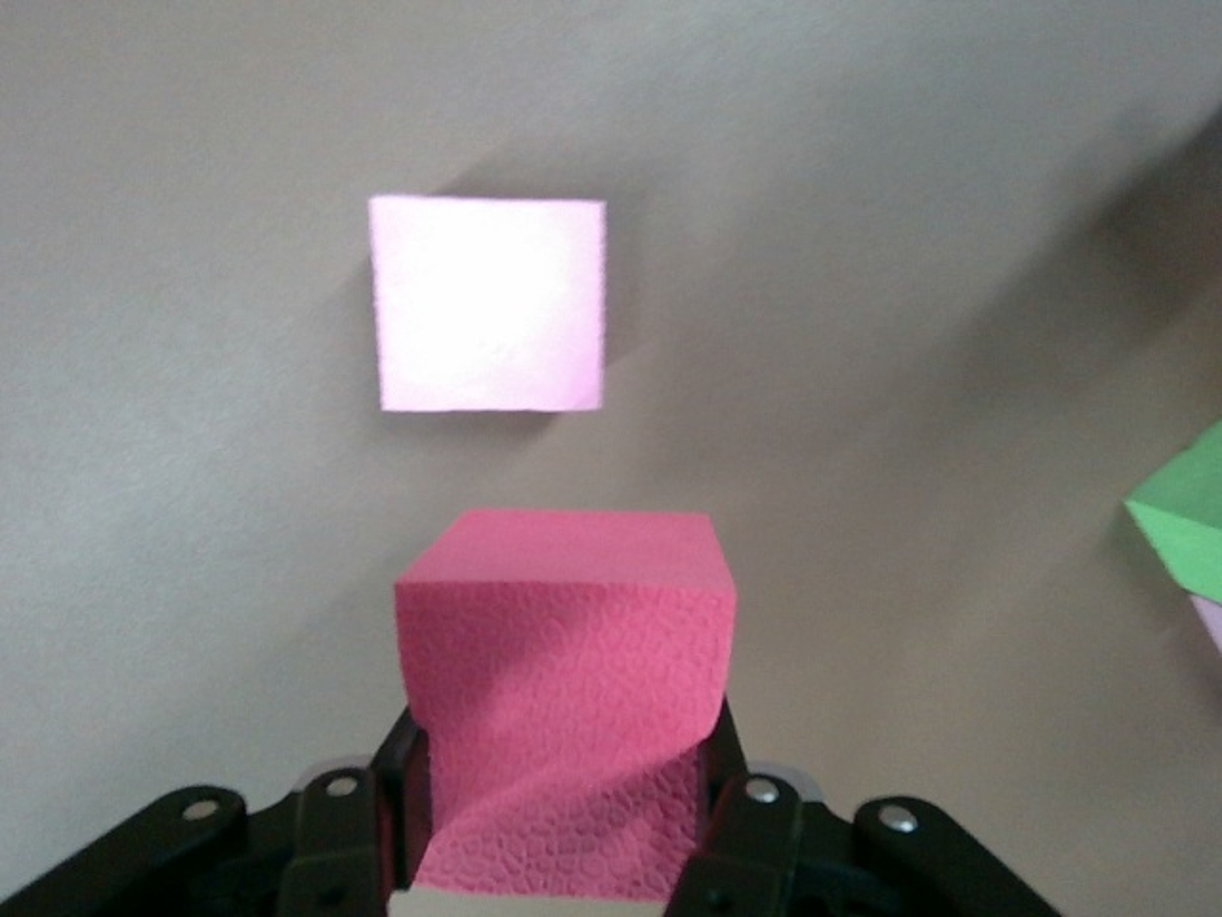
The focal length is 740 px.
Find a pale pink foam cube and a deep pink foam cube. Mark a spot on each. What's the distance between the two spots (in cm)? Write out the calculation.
Pale pink foam cube: pixel (491, 304), depth ≈ 20.9 cm
Deep pink foam cube: pixel (564, 690), depth ≈ 12.7 cm
Offset across the image ≈ 8.8 cm
Depth offset = 20.9 - 12.7 = 8.2 cm
Straight-line distance = sqrt(offset across the image^2 + depth offset^2) = sqrt(8.8^2 + 8.2^2) = 12.0 cm
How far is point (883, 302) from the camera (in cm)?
28.7
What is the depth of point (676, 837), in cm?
13.2
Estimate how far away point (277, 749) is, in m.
0.30
